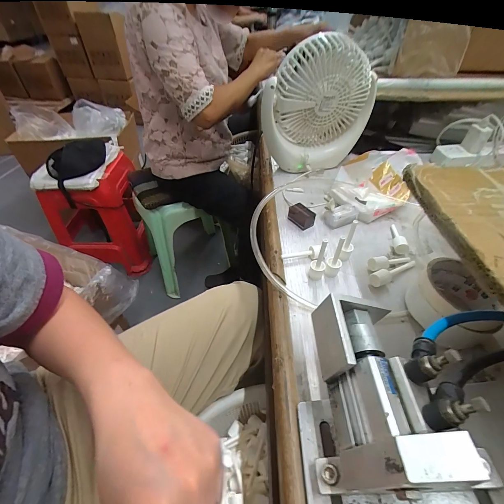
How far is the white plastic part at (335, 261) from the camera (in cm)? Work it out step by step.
Opposite edges: (340, 236), (334, 276)
Physical size ≈ 5.2 cm
Size in pixels = √((340 - 334)² + (276 - 236)²) = 40 px
Focal length ≈ 270 px
Distance from the camera = focal length × physical size / size in pixels = 270 × 5.2 / 40 = 35.1 cm
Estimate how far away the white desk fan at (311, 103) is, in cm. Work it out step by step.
Opposite edges: (320, 32), (320, 169)
Physical size ≈ 25.6 cm
Size in pixels = 169 - 32 = 137 px
Distance from the camera = focal length × physical size / size in pixels = 270 × 25.6 / 137 = 50.5 cm
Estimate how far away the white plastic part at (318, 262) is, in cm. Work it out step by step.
Opposite edges: (324, 239), (314, 280)
Physical size ≈ 5.3 cm
Size in pixels = √((324 - 314)² + (280 - 239)²) = 42 px
Distance from the camera = focal length × physical size / size in pixels = 270 × 5.3 / 42 = 34.1 cm
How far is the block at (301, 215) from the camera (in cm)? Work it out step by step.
Opposite edges: (289, 207), (313, 225)
Physical size ≈ 4.8 cm
Size in pixels = √((313 - 289)² + (225 - 207)²) = 30 px
Distance from the camera = focal length × physical size / size in pixels = 270 × 4.8 / 30 = 43.2 cm
